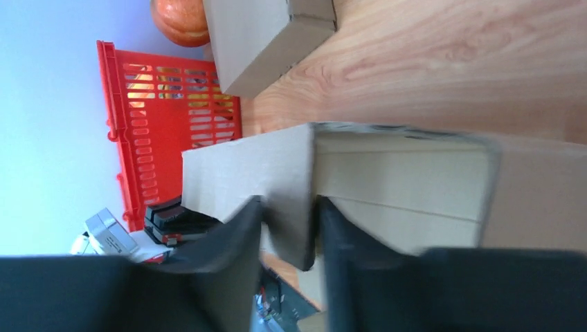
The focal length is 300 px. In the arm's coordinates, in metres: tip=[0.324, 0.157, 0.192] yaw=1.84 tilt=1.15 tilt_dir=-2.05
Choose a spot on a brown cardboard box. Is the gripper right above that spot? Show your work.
Brown cardboard box: pixel (268, 32)
Going straight down, the gripper lands at: (472, 161)
Error right in the image ≈ -0.221 m
Error up in the image ≈ 0.132 m
Image right, in the arm's axes = (cos(yaw), sin(yaw)) = (cos(1.84), sin(1.84)) = (-0.266, 0.964)
Image up, in the arm's axes = (-sin(yaw), cos(yaw)) = (-0.964, -0.266)
Move = error right × image right + error up × image up = -0.221 × (-0.266, 0.964) + 0.132 × (-0.964, -0.266) = (-0.068, -0.248) m
New position = tip + move = (0.324, 0.157) + (-0.068, -0.248) = (0.256, -0.091) m
Distance to move = √((-0.068)² + (-0.248)²) = 0.257 m
Lined up (within 0.02 m)? 0.257 ≥ 0.02, so no
